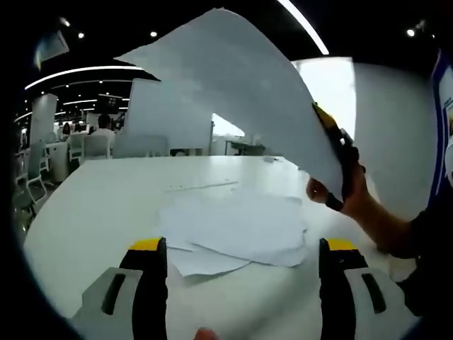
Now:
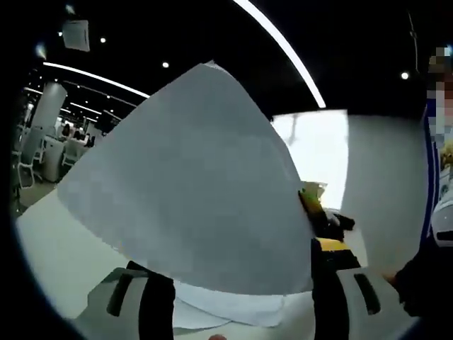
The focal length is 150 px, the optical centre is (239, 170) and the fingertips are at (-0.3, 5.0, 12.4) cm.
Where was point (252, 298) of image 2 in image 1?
[272, 237]
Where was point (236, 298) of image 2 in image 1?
[256, 238]
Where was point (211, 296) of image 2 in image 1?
[231, 238]
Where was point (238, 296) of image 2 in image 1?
[258, 236]
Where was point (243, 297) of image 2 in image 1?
[263, 237]
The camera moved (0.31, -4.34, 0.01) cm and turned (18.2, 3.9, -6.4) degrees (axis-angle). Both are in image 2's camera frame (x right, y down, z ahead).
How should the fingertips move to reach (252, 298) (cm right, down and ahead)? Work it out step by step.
Same point in image 1: (272, 237)
Lens distortion: too large to triangulate
Depth ≈ 21.9 cm
Right of the camera ≈ 2.6 cm
Down from the camera ≈ 25.9 cm
From the fingertips = (right, down, depth) - fingertips = (2.6, 25.9, 21.9) - (-0.3, 5.0, 12.4) = (2.9, 20.9, 9.5) cm
Would the fingertips close on that exact spot? no
